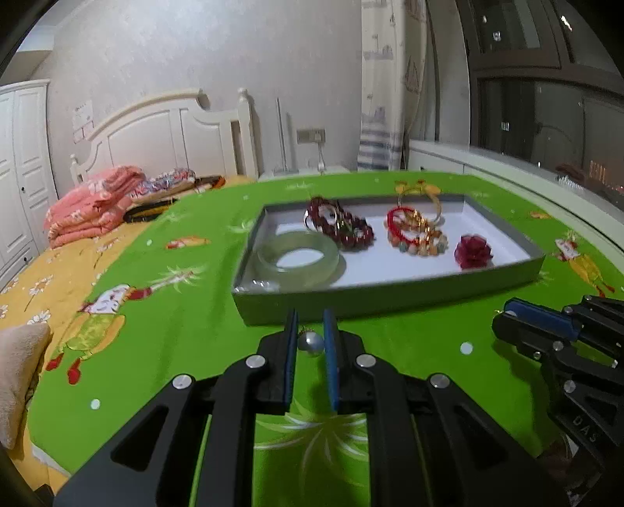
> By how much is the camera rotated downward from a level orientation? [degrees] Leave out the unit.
31
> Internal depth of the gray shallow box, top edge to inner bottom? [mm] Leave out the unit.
29
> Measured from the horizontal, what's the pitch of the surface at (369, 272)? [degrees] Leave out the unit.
0
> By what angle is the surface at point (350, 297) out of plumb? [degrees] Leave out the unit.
1
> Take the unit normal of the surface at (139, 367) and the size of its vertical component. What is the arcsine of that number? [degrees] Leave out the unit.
90
